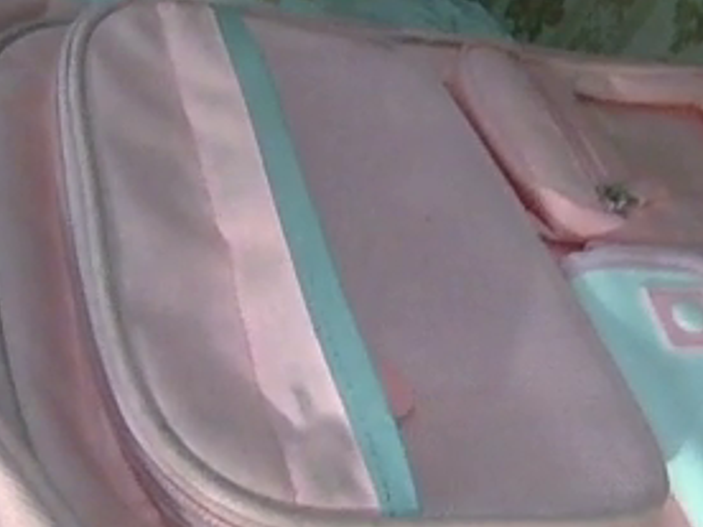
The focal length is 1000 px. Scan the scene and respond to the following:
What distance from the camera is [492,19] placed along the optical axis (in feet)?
2.709

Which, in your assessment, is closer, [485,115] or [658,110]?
[485,115]

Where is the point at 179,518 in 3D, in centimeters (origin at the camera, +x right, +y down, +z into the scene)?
(-3.6, 5.3, 20.9)

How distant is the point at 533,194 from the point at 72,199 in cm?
16.3

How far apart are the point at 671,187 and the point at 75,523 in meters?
0.279

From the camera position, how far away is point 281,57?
332mm

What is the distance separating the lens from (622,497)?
24.2 centimetres

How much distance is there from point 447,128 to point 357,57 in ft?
0.141

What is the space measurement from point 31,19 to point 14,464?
0.193m

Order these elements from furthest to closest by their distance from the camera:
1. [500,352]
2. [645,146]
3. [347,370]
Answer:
[645,146], [500,352], [347,370]

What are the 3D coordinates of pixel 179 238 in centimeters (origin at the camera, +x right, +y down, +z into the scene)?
(-4.3, -0.6, 25.2)

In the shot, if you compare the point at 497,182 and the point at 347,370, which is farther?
the point at 497,182

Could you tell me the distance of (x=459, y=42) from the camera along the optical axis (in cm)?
40.5

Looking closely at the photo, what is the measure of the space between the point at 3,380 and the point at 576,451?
13.8 cm

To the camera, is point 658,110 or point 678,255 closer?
point 678,255

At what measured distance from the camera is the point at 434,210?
311 mm

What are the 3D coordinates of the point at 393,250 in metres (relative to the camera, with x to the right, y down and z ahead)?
(0.012, -0.004, 0.288)

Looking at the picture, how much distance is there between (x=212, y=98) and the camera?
0.978ft

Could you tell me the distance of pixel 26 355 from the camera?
0.737 feet

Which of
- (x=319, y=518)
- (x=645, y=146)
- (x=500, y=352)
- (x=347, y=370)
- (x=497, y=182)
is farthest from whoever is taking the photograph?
(x=645, y=146)

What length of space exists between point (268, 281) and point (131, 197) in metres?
0.043

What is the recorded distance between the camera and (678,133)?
43.3 centimetres

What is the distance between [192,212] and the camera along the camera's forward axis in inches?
10.23
